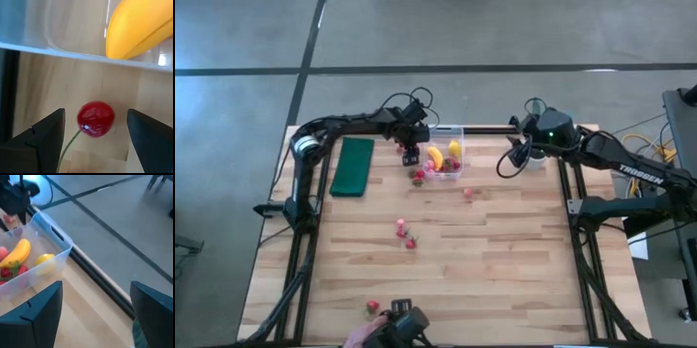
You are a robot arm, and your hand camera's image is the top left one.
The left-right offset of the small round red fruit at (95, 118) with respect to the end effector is 0.2 cm to the left.
